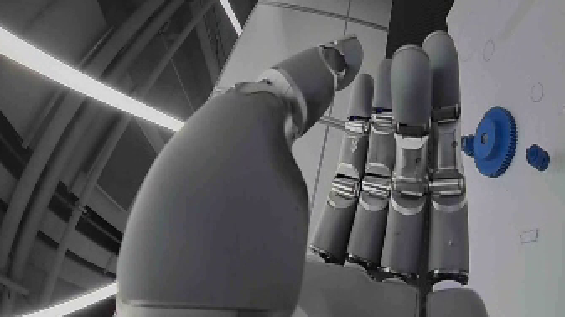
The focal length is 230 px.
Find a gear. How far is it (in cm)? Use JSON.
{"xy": [493, 135], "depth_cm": 16.9}
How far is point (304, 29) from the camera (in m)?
1.811
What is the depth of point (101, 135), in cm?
162.0
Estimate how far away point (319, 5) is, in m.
1.958
